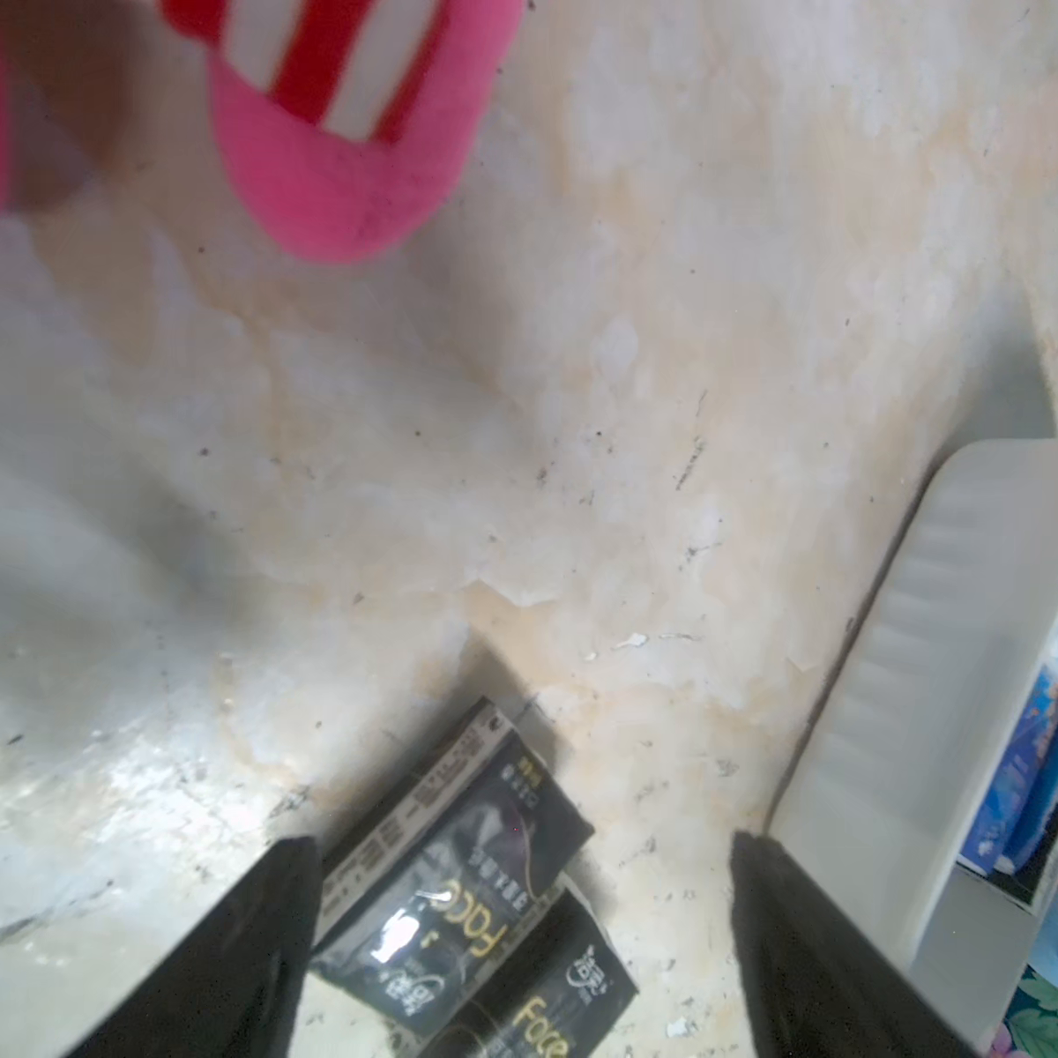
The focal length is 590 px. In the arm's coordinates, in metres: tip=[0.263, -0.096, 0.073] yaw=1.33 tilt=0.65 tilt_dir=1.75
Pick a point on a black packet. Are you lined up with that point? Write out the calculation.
Black packet: at (547, 1008)
Going straight down, the gripper lands at: (395, 705)
Gap right in the picture: about 0.030 m
Gap up in the picture: about -0.083 m
Picture right, in the arm's axes = (cos(yaw), sin(yaw)) = (cos(1.33), sin(1.33)) = (0.238, 0.971)
Picture up, in the arm's axes = (-sin(yaw), cos(yaw)) = (-0.971, 0.238)
Move = gap right * picture right + gap up * picture up = 0.030 * (0.238, 0.971) + (-0.083) * (-0.971, 0.238) = (0.088, 0.009) m
Goal = tip + move = (0.263, -0.096) + (0.088, 0.009) = (0.351, -0.087) m
Length of the move = sqrt(0.088^2 + 0.009^2) = 0.088 m
Lined up (within 0.02 m)? 0.088 >= 0.02, so no
